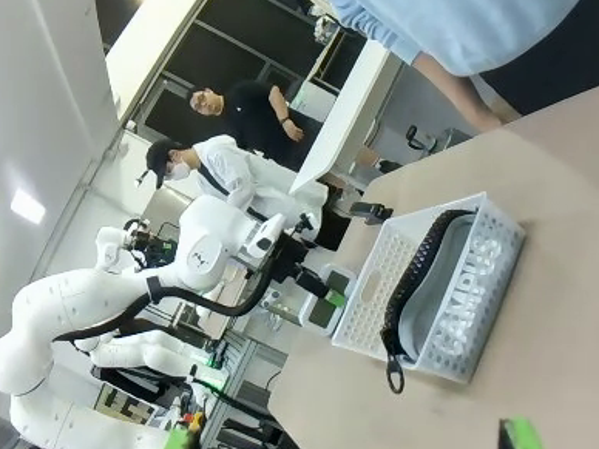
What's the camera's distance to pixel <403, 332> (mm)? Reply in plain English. The distance between the lens and pixel <403, 332> is 581mm.
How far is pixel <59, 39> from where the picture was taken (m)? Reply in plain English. The depth of pixel <59, 39> is 3.742m.
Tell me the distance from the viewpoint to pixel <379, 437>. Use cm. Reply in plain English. Pixel <379, 437> lies at roughly 68.8cm from the camera.
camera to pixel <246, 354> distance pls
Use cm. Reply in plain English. The camera sees pixel <246, 354> at a depth of 250.5cm.
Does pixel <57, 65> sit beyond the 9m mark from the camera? no
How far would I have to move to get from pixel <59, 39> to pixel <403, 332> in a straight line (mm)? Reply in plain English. Between pixel <59, 39> and pixel <403, 332>, the distance is 3991mm.
